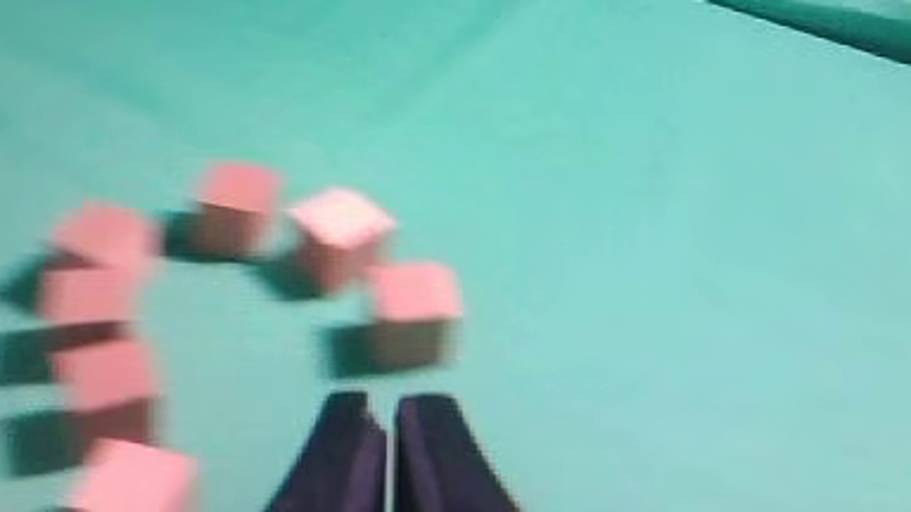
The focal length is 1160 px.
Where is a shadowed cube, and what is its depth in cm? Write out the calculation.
Position in the image: (342, 228)
Edges: (300, 265), (373, 201)
Span in pixels = sqrt((373 - 300)^2 + (265 - 201)^2) = 97 px
Real span: about 4.1 cm
Depth = focal length * real span / span in pixels = 1160 * 4.1 / 97 = 49.0 cm
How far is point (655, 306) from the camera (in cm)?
48.3
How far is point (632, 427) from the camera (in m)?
0.430
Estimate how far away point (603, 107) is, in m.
0.606
